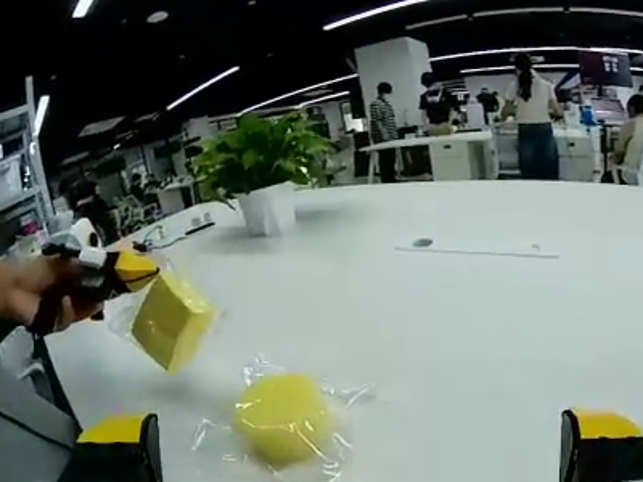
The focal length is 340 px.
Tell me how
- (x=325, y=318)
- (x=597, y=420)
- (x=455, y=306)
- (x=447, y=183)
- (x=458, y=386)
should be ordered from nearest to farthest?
(x=597, y=420) → (x=458, y=386) → (x=455, y=306) → (x=325, y=318) → (x=447, y=183)

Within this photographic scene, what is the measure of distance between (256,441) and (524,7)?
5.510m

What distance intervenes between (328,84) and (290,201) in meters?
5.511

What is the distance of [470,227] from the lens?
63.8 cm

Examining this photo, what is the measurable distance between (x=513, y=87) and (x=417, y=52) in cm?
349.2

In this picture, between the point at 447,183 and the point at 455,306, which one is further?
the point at 447,183

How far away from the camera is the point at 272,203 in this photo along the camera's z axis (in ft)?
2.834

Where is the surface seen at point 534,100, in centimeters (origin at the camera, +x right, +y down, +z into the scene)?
(162.3, -115.7, 211.1)

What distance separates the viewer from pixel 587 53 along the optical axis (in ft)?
6.484

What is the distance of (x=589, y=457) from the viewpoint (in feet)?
0.178

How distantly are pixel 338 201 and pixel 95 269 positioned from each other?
869mm

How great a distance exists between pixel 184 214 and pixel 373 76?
15.952 ft

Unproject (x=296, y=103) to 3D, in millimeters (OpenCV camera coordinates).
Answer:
(-500, -2523, 5857)

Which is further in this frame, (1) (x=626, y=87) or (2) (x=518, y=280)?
(1) (x=626, y=87)

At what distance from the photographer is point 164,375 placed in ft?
1.277

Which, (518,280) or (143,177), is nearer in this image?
(518,280)

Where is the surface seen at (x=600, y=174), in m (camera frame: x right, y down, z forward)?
(2.553, -0.697, 2.318)

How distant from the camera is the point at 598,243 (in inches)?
17.44

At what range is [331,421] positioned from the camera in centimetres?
23.5

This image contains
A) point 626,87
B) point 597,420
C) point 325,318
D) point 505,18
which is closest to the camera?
point 597,420

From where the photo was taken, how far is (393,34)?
193.71 inches

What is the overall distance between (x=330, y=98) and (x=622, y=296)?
6.130 meters

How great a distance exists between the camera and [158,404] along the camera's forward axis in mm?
332
